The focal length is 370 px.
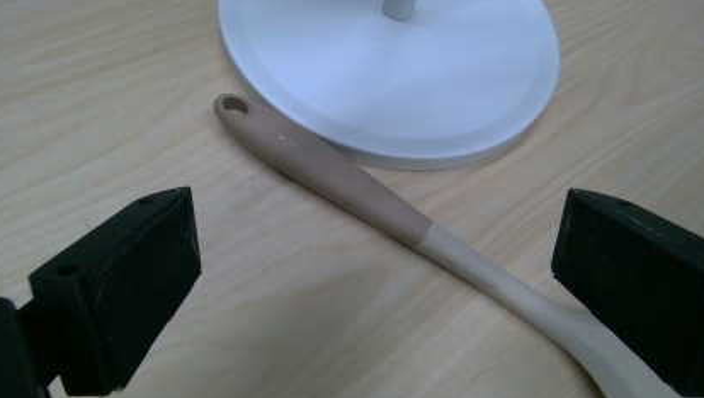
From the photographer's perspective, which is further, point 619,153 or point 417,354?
point 619,153

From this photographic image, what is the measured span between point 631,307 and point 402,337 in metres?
0.100

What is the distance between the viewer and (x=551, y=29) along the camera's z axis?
23.9 cm

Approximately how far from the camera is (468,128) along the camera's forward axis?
0.199 metres

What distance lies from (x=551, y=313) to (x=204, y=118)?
19.2 cm

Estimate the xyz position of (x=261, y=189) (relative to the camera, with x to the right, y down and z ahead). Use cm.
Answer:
(-4.4, -0.4, 17.7)

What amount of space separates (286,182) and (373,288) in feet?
0.214

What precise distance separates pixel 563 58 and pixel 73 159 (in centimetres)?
29.2

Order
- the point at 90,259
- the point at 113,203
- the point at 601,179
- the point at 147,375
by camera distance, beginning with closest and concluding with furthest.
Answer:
the point at 90,259 → the point at 147,375 → the point at 113,203 → the point at 601,179

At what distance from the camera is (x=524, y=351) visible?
0.539 ft

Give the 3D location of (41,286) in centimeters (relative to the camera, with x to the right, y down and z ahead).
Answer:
(-4.7, 1.3, 5.6)

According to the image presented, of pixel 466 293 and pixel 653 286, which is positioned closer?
pixel 653 286

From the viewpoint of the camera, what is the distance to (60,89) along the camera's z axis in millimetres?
184

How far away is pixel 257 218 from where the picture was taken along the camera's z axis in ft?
0.561

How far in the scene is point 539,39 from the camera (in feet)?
0.768

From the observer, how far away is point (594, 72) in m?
0.246

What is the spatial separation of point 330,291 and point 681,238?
122mm

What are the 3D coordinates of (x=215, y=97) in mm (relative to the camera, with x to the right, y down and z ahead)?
(-72, -54, 195)

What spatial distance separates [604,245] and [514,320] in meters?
0.104

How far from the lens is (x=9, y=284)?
0.145 meters

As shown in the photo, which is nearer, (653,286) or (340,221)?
(653,286)

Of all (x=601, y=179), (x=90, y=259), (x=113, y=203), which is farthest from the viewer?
(x=601, y=179)

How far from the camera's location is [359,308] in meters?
0.161
